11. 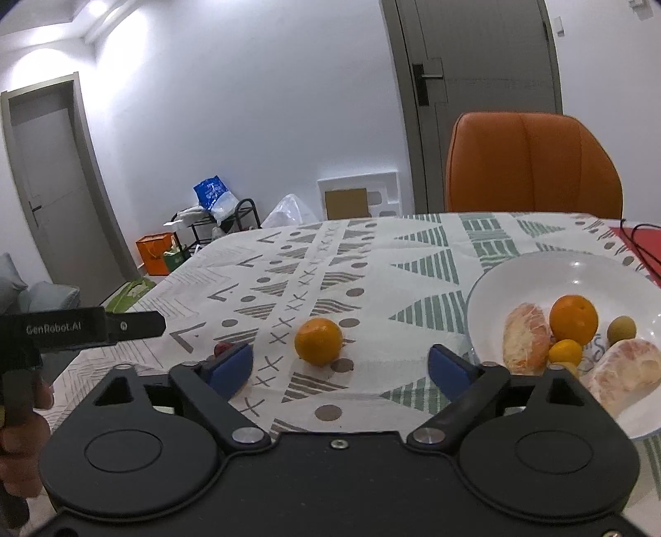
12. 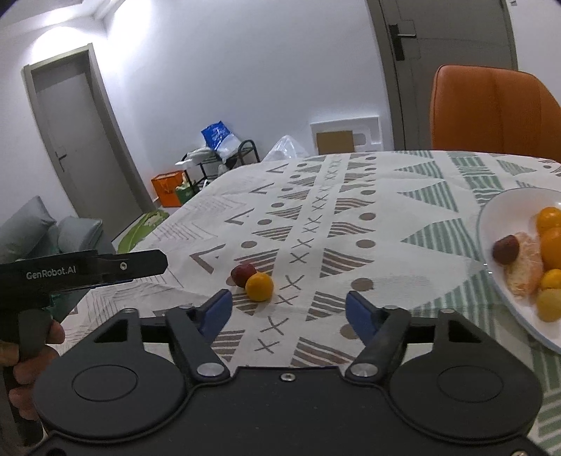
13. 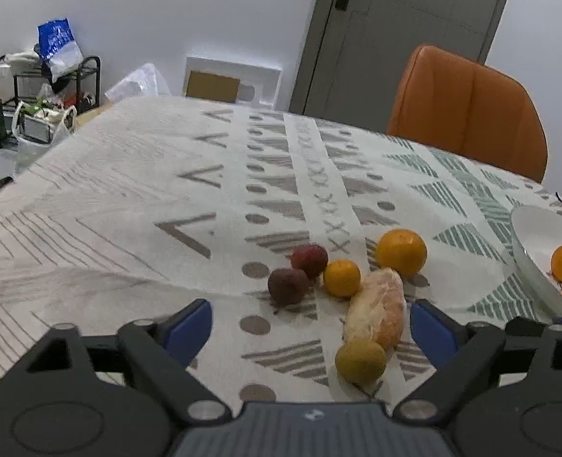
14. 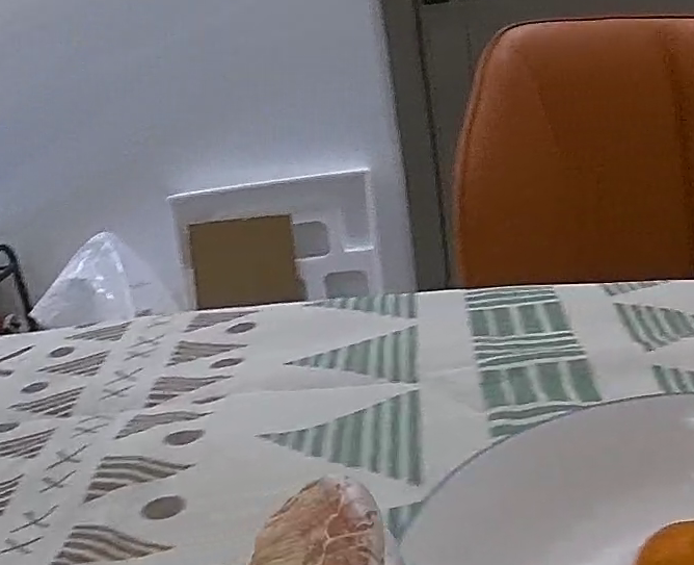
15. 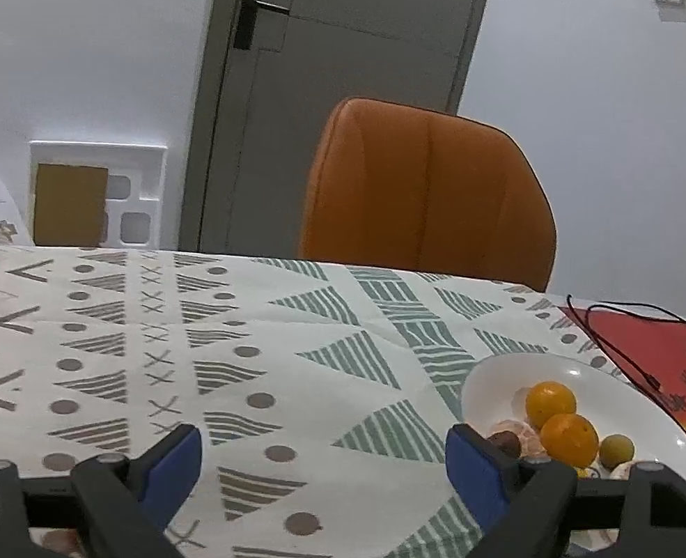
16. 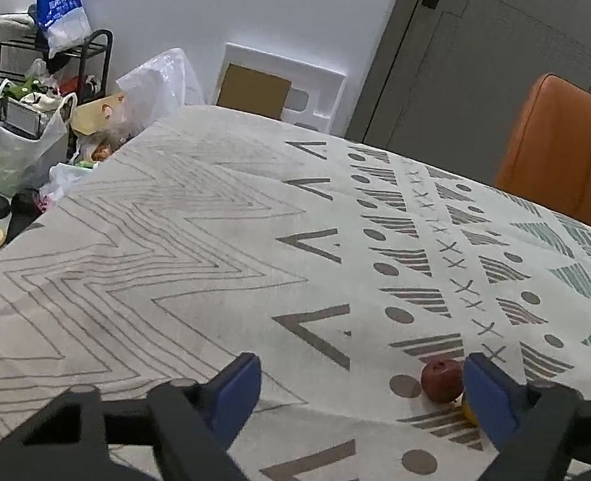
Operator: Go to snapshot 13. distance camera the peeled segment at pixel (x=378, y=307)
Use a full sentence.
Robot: From the look of it, the peeled segment at pixel (x=378, y=307) is 0.21 m from the camera.
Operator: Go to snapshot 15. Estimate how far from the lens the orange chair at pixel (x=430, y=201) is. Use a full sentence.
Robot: Along the camera's viewing axis, the orange chair at pixel (x=430, y=201) is 0.83 m out.
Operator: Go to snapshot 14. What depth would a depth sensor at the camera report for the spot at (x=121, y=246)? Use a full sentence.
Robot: The range from the camera to the spot at (x=121, y=246) is 1.67 m.
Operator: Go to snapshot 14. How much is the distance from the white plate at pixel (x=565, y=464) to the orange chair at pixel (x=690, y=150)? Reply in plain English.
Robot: Straight-line distance, the white plate at pixel (x=565, y=464) to the orange chair at pixel (x=690, y=150): 0.53 m.
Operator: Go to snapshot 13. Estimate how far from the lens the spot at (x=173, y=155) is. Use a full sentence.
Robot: The camera sees the spot at (x=173, y=155) at a depth of 0.34 m.
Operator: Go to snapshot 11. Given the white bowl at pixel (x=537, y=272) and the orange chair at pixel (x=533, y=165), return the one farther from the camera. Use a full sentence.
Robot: Between the white bowl at pixel (x=537, y=272) and the orange chair at pixel (x=533, y=165), the more distant from the lens is the orange chair.
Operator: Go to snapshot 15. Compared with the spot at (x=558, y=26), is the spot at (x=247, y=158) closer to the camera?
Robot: No
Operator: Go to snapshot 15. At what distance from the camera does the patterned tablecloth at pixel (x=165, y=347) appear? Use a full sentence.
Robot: The photo places the patterned tablecloth at pixel (x=165, y=347) at a depth of 0.34 m.
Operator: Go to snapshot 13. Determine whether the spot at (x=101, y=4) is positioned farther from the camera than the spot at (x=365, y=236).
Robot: Yes
